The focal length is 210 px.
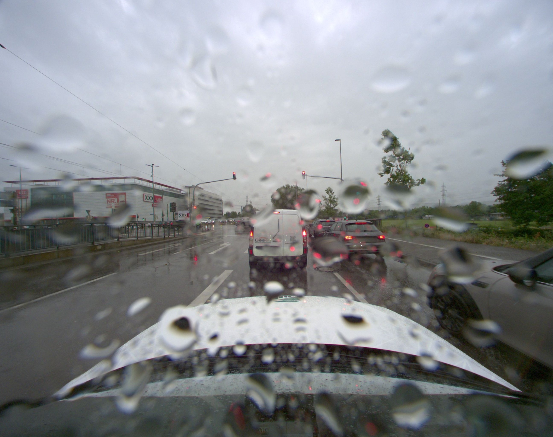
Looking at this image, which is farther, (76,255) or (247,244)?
(76,255)

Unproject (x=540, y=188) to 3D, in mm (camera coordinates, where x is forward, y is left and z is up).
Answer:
(26800, -33628, 3624)

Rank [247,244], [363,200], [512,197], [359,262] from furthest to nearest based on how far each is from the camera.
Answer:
[512,197] → [363,200] → [359,262] → [247,244]

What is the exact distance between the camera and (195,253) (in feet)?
75.7

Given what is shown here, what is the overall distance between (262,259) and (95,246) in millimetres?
8454

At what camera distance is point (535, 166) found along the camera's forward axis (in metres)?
29.7

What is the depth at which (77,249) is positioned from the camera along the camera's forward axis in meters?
8.45

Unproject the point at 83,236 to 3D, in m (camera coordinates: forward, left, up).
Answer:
(8.83, 8.42, -0.81)

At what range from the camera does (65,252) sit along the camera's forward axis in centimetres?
793

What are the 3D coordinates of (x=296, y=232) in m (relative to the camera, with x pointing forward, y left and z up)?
(5.92, -0.44, -0.42)

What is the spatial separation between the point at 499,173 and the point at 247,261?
1680 inches

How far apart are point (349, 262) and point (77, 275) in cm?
1087

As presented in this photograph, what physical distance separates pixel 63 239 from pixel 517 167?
46972 millimetres

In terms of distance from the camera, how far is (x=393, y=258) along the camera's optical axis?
732 cm

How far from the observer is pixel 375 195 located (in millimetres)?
22126

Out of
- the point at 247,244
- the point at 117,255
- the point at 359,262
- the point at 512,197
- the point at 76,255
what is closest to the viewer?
the point at 247,244

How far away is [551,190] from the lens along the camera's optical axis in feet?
101

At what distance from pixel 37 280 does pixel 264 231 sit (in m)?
8.10

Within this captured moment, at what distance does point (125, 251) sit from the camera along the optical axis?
33.9ft

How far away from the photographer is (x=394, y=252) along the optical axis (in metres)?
8.14

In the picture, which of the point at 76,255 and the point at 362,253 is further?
the point at 76,255

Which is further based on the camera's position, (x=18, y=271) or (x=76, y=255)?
(x=76, y=255)

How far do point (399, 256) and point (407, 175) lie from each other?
33.3 feet
